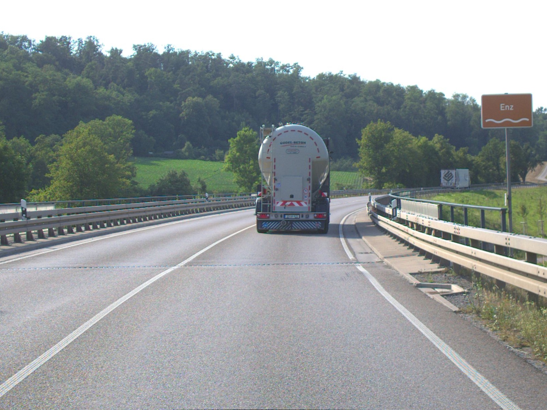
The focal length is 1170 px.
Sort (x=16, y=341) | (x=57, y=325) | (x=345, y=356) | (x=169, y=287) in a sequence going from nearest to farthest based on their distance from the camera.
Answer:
(x=345, y=356) < (x=16, y=341) < (x=57, y=325) < (x=169, y=287)

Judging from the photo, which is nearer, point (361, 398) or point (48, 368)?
point (361, 398)

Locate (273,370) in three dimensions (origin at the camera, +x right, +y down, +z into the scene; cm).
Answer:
(0, 136, 969)

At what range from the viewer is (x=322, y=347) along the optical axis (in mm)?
11071

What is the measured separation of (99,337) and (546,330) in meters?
4.39

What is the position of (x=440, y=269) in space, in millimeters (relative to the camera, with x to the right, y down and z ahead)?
(2953, 1131, 20697)

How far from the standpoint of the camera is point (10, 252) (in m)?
26.1

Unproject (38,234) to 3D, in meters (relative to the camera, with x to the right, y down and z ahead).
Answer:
(-6.53, 0.82, 32.55)

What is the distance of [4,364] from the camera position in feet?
32.4

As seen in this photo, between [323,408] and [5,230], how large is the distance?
20.7 m

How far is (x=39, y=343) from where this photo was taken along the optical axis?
11.3 meters

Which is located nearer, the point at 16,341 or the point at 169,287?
the point at 16,341

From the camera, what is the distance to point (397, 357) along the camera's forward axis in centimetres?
1056

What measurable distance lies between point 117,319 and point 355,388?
4908 mm

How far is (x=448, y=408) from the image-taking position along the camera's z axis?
26.6ft

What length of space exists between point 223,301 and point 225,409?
7.36 m

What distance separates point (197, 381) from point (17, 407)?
165 centimetres

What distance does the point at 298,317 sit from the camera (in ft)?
44.4

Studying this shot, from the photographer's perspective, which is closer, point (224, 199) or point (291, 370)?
point (291, 370)

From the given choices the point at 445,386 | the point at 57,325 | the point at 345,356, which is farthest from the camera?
the point at 57,325

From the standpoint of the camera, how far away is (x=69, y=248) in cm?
2767

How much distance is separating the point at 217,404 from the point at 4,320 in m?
5.69

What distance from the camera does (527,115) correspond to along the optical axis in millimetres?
20802
